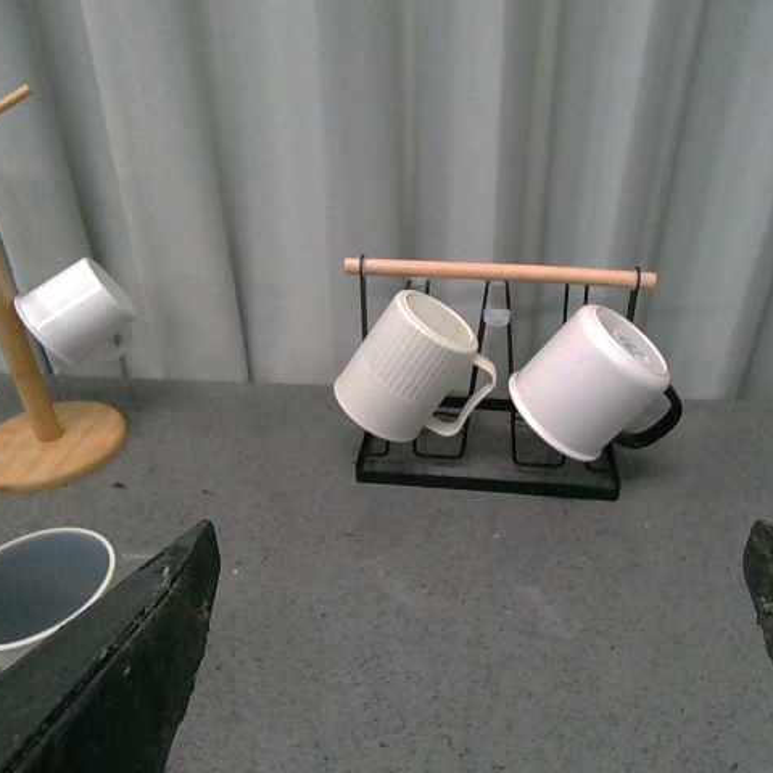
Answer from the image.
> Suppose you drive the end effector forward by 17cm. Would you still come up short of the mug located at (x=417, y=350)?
Yes.
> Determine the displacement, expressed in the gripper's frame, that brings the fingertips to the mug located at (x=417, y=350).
Left by 0.8cm, then down by 13.9cm, then forward by 34.9cm.
